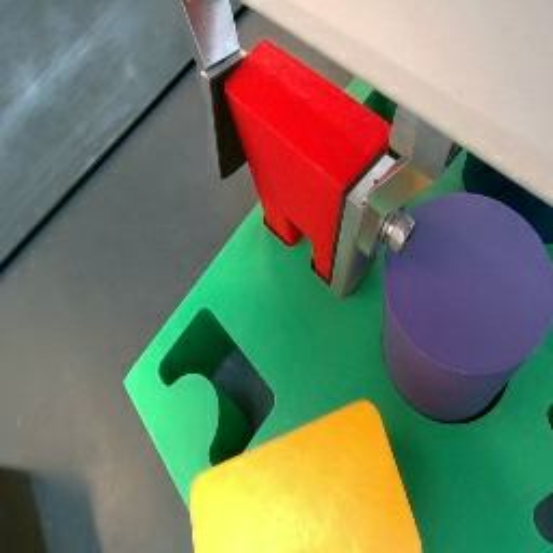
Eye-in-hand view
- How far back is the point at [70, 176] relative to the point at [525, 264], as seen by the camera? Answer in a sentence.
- The range offset of the point at [70, 176] beyond the point at [525, 264] is 235 millimetres.
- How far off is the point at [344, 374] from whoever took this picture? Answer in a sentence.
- The scene depth at the point at [344, 374] is 164 millimetres.
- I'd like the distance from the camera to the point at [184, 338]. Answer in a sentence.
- Seen from the camera, the point at [184, 338] lies at a depth of 194 millimetres.
